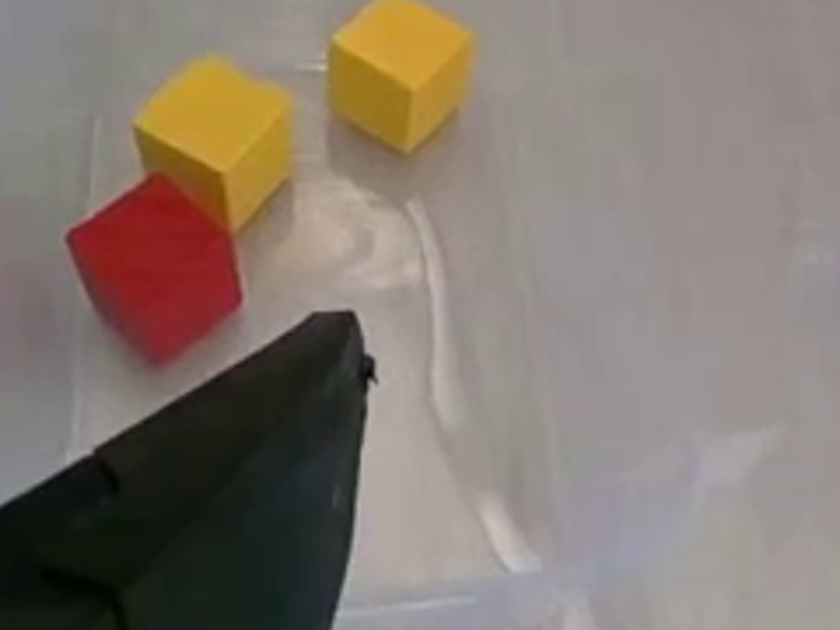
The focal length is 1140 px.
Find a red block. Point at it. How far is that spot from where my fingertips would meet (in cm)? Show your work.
Where the fingertips would meet: pixel (649, 384), depth ≈ 10.9 cm
Red block: pixel (152, 267), depth ≈ 27.1 cm
Ahead = object depth - fingertip depth = 27.1 - 10.9 = 16.2 cm
Right of the fingertips ≈ -10.3 cm
Down from the fingertips ≈ 0.0 cm
Straight-line distance = √(ahead² + right² + down²) = √(16.2² + (-10.3)² + 0.0²) = 19.2 cm
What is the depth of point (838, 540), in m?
0.294
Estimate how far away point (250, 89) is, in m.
0.306
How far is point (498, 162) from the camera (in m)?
0.347
